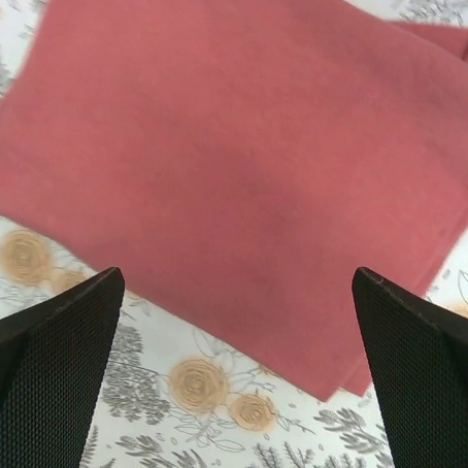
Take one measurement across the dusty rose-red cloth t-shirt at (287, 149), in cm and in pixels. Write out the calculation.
True span ≈ 26.6 cm
Edge pixels: (47, 10), (453, 245)
Apparent span = √((453 − 47)² + (245 − 10)²) = 469 px
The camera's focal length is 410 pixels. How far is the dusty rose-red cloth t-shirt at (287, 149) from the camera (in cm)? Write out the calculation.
Distance from the camera = focal length × true span / apparent span = 410 × 26.6 / 469 = 23.3 cm
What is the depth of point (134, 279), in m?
0.251
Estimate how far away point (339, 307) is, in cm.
24.4
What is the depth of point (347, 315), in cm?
24.4
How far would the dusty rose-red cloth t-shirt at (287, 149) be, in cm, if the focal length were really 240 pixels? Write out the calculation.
Distance from the camera = focal length × true span / apparent span = 240 × 26.6 / 469 = 13.6 cm
